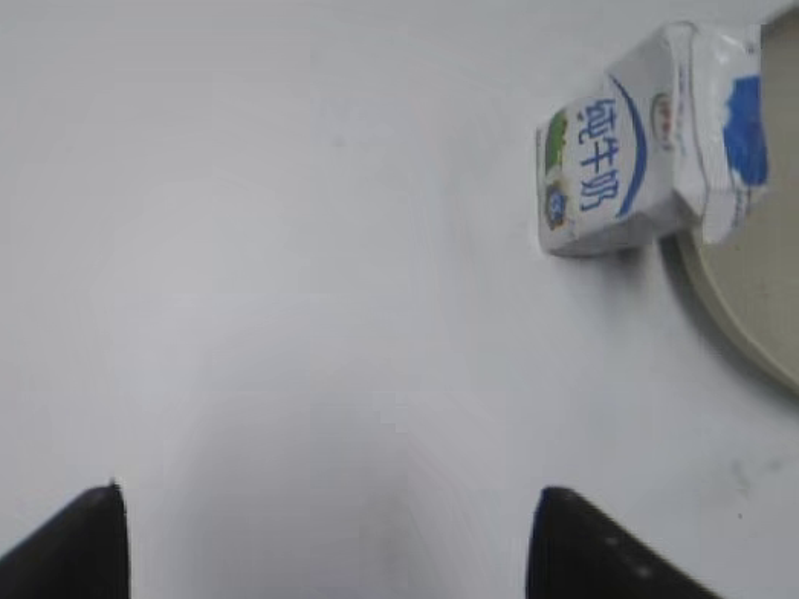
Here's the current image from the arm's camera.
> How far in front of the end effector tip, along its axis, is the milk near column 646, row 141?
Along the tool axis, the milk near column 646, row 141 sits beyond the tool tip by 18.9 cm.
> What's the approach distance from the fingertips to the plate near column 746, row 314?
Along the gripper's pointing direction, the plate near column 746, row 314 lies ahead of the fingertips by 23.9 cm.
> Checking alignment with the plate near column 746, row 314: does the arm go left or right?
For alignment with the plate near column 746, row 314, the direction of travel is right.
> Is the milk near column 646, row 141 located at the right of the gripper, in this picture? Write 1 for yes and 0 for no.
1
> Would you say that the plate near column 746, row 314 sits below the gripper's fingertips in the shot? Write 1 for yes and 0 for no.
0.
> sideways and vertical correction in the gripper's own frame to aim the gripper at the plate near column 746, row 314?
To line the gripper up with the plate near column 746, row 314 in its own frame, it should move 19.9 cm to the right and 3.8 cm down.
